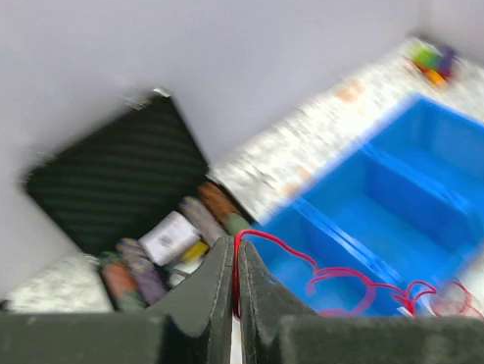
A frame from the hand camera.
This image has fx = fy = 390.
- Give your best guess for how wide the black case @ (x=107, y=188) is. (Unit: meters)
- 0.293m
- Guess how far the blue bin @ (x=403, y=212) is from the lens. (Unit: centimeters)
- 65.1cm
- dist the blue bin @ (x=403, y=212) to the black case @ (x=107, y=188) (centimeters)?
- 52.7cm
